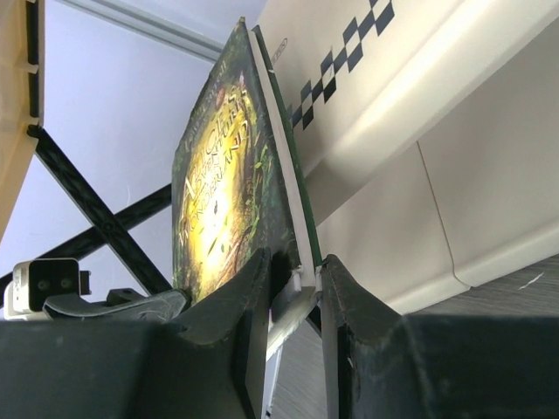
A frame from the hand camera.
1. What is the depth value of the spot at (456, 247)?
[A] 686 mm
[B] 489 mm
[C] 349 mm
C
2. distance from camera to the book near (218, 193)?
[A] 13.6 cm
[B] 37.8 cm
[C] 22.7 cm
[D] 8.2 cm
C
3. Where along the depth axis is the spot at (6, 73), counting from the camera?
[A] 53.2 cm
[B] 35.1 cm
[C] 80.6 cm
B
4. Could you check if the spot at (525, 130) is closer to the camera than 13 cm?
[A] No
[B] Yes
A
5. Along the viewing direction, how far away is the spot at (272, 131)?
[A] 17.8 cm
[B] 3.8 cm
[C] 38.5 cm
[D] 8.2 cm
A
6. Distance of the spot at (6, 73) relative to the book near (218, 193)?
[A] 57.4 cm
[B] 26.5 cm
B
